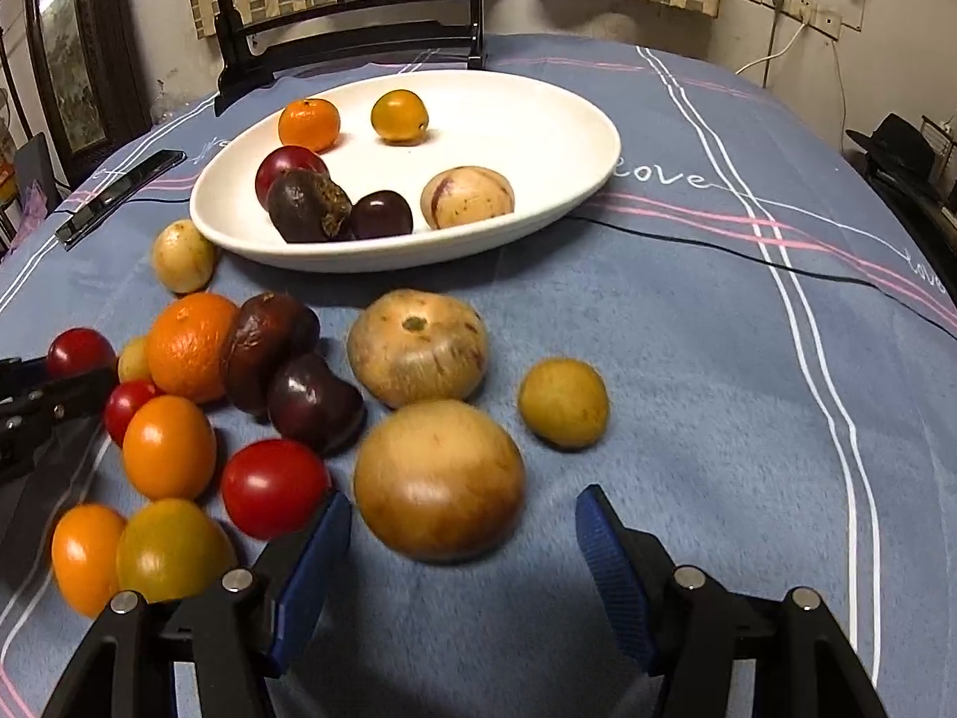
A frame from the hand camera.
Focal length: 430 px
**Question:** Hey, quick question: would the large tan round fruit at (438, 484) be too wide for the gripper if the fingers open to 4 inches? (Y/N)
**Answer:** N.

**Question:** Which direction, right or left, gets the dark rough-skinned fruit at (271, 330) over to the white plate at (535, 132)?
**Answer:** Right.

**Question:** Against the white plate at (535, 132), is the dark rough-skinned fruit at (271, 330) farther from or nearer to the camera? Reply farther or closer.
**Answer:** Closer.

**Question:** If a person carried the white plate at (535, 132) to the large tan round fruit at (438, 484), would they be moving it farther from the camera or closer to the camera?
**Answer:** Closer.

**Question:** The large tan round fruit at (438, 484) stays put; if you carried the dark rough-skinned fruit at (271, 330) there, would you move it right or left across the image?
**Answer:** Right.

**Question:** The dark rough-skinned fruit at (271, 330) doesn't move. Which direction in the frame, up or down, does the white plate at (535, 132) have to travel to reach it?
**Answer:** Down.

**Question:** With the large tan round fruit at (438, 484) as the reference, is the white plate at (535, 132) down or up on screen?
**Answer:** Up.

